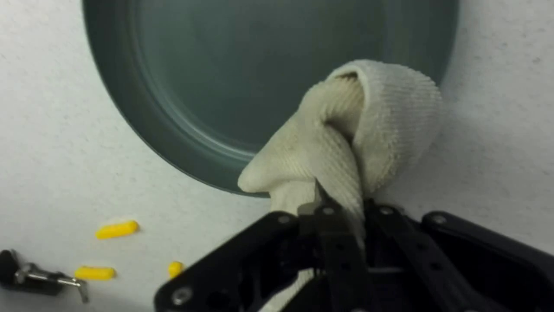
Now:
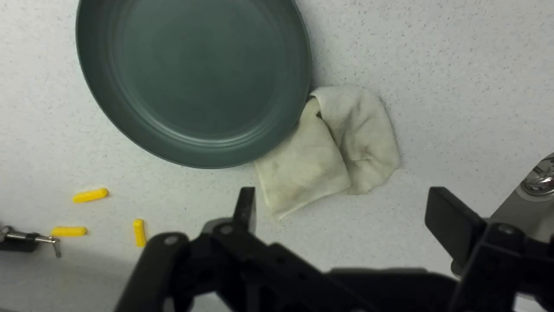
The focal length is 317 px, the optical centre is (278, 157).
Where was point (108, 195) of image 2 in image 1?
[138, 230]
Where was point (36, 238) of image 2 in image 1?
[59, 280]
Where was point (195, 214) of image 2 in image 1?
hidden
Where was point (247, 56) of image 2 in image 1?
[330, 21]
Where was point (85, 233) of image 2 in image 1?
[114, 276]
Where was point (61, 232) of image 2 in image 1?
[85, 273]
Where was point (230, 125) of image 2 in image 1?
hidden
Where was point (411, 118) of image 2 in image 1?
out of view
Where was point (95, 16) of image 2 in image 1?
out of view
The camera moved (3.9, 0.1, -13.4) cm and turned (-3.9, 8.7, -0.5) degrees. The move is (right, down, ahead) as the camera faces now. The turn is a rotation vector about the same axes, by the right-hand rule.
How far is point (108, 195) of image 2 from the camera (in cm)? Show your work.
Match in image 1: (138, 230)
Lens distortion: small
Corrected for the turn = (138, 230) rotated by (3.9, -8.7, 0.5) degrees = (78, 211)
Parallax in x = 78 - 108 = -30 px
Pixels from centre = 78 - 278 = -200 px
Depth = (focal length * move right - pixels from centre * move ahead) / parallax = (317 * 3.9 - (-200) * (-13.4)) / (-30) = (1236.3 - 2680) / (-30) = -1443.7 / (-30) = 48.1 cm
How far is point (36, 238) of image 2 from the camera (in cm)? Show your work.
Match in image 1: (59, 280)
Lens distortion: small
Corrected for the turn = (59, 280) rotated by (3.9, -8.7, 0.5) degrees = (-15, 267)
Parallax in x = -15 - 36 = -51 px
Pixels from centre = -15 - 278 = -293 px
Depth = (focal length * move right - pixels from centre * move ahead) / parallax = (317 * 3.9 - (-293) * (-13.4)) / (-51) = (1236.3 - 3926.2) / (-51) = -2689.9 / (-51) = 52.7 cm
